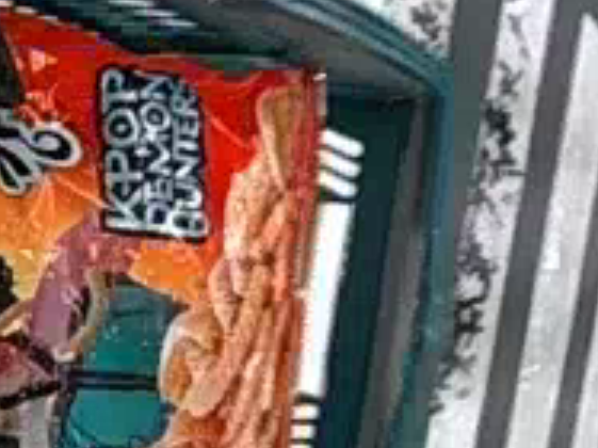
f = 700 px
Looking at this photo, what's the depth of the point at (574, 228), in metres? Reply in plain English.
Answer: Looks like 3.18 metres.
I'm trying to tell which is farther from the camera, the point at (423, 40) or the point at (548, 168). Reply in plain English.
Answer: The point at (548, 168), by depth.
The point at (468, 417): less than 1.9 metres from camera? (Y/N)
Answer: N
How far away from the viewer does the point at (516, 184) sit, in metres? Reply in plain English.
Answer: 2.63 metres or so.
